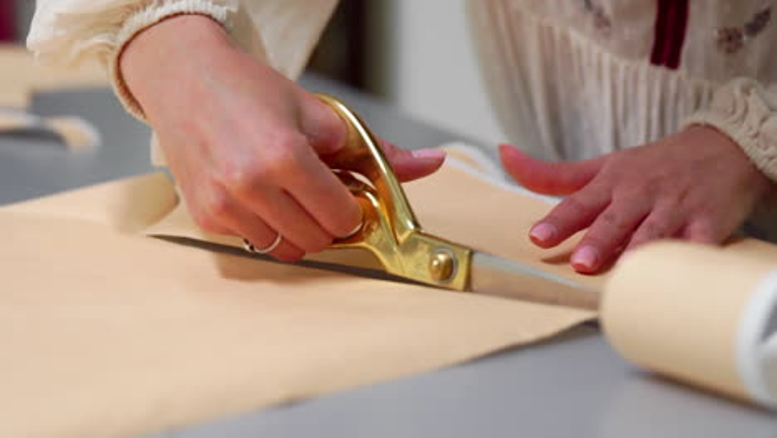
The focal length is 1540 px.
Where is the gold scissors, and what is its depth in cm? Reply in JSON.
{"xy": [424, 248], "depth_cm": 78.4}
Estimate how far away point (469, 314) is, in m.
0.744
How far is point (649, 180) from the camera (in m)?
0.868
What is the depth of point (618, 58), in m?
1.032
